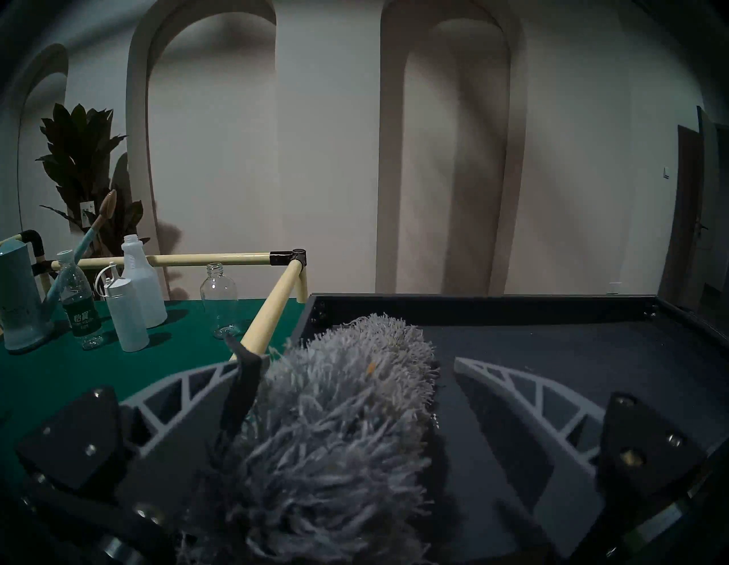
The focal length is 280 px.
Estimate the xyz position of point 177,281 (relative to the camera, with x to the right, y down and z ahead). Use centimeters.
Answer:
(-115.0, -0.4, 164.7)

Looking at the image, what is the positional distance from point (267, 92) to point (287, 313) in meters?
1.346

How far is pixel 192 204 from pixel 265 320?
1.541m

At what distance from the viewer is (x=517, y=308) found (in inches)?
17.26

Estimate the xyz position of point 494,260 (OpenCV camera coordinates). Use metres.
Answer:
(0.869, -0.144, 1.750)

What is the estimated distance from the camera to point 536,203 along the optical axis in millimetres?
1474

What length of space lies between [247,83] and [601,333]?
177.2 centimetres

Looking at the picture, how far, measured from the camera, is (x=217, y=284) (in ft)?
1.543

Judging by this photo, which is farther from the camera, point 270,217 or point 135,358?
point 270,217

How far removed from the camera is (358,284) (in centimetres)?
155.4

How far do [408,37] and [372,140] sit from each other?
0.691 metres

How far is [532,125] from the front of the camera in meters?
1.334

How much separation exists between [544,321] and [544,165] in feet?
4.568

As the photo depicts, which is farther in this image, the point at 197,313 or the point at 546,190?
the point at 546,190

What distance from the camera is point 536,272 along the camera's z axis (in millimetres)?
1612

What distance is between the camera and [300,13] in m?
1.086

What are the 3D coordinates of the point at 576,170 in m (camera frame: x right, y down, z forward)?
(1.258, -0.652, 1.425)

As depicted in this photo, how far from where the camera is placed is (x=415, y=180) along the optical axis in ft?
5.196

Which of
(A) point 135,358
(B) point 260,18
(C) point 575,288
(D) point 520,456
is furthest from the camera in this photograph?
(C) point 575,288

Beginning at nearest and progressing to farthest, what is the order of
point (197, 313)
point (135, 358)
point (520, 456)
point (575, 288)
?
1. point (520, 456)
2. point (135, 358)
3. point (197, 313)
4. point (575, 288)

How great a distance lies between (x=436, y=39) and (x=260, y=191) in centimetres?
130.7

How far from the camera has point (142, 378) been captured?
0.379 m

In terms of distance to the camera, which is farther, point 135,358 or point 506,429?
point 135,358
